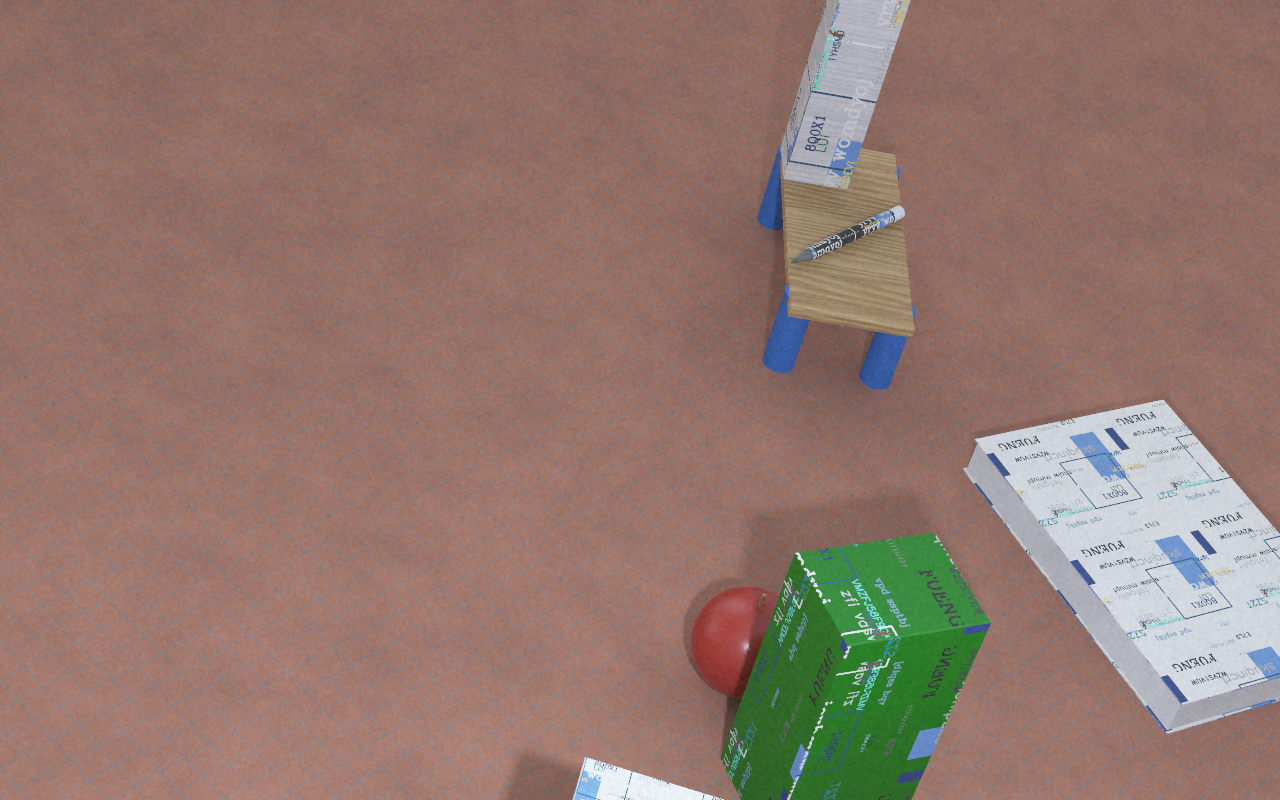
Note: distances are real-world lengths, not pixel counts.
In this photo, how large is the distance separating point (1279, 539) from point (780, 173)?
413mm

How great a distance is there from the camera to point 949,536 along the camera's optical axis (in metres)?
1.49

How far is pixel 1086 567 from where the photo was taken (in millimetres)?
1457

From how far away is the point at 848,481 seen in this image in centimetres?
151.1

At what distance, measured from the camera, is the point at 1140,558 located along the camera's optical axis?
1.47 m

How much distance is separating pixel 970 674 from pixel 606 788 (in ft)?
1.17

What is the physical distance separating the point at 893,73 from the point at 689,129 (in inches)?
8.12

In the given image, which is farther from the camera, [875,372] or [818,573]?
[875,372]

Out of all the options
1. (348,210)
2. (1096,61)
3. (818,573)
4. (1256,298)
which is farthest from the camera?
(1096,61)

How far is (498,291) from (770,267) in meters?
0.20

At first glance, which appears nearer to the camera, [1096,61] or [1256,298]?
[1256,298]

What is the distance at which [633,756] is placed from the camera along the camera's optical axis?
4.289ft

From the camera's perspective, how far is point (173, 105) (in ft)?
5.42

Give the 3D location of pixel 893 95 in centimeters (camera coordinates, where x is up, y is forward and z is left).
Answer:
(23.4, 185.2, -19.5)

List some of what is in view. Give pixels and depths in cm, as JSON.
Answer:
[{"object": "pen", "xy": [850, 234], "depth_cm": 158.6}]

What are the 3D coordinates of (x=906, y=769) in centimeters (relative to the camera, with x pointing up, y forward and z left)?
(-19.5, 127.3, -14.1)

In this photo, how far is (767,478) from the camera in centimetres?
149.7

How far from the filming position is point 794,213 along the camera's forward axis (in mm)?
1605
